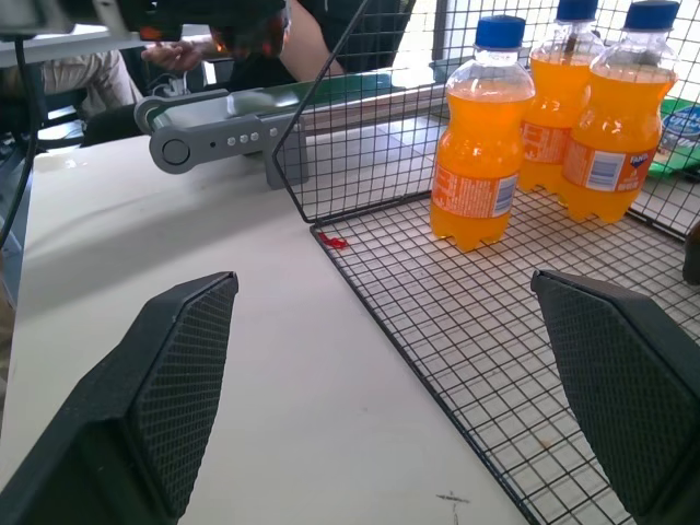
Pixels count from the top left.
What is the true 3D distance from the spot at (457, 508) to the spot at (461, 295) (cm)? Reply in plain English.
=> The straight-line distance between the spot at (457, 508) and the spot at (461, 295) is 14.7 cm.
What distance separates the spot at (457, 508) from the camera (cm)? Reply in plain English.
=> The spot at (457, 508) has a depth from the camera of 19.3 cm.
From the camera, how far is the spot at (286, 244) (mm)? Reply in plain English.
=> Relative to the camera, the spot at (286, 244) sits at a depth of 364 mm.
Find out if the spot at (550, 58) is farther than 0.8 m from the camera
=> No
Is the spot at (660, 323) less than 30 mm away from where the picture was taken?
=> No
